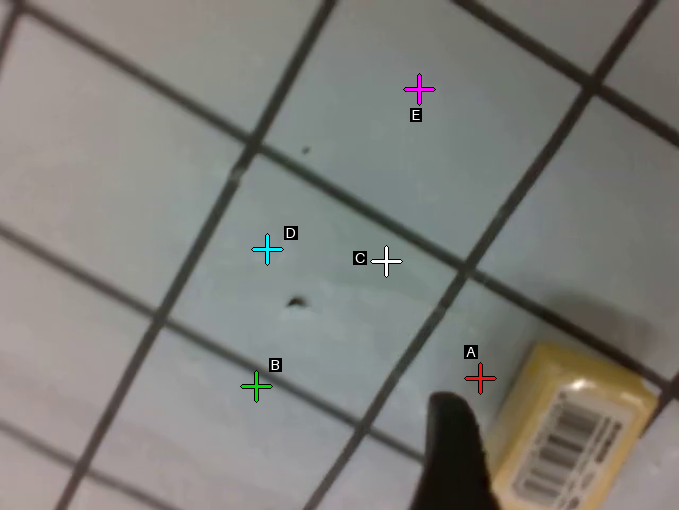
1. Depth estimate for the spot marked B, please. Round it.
16 centimeters.
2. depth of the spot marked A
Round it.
16 centimeters.
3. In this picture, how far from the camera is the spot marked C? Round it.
15 centimeters.
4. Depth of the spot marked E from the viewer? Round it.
14 centimeters.
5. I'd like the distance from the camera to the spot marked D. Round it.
15 centimeters.
